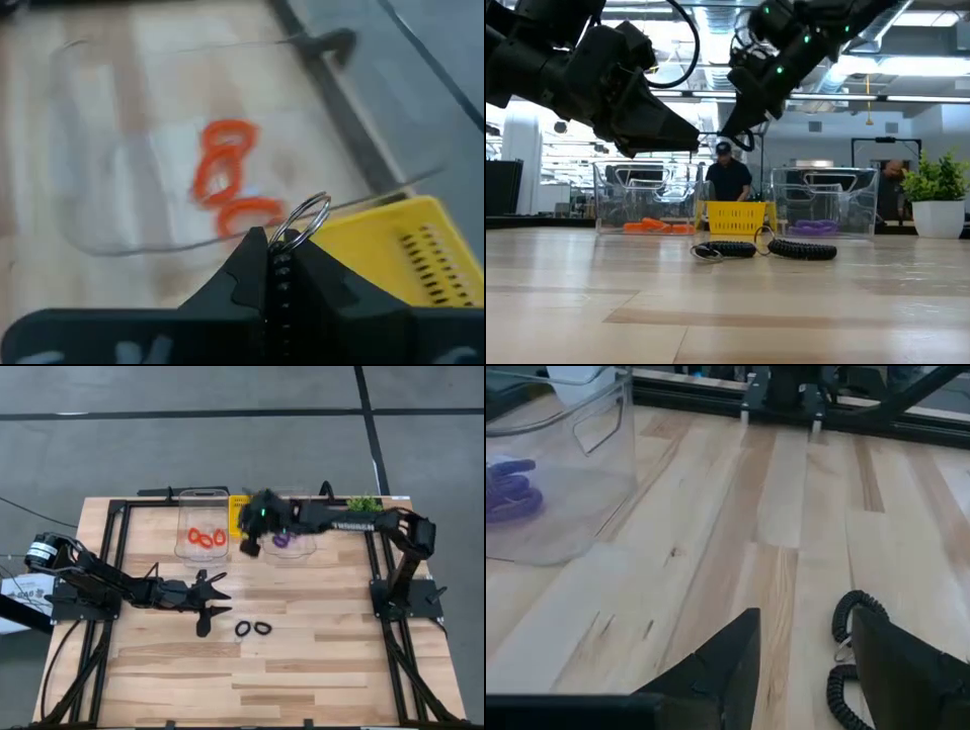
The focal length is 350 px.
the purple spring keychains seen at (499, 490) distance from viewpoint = 30.9cm
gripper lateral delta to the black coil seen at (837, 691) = right 2.6cm
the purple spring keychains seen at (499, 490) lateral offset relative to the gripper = left 25.7cm
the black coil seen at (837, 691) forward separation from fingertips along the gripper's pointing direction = 7.7cm
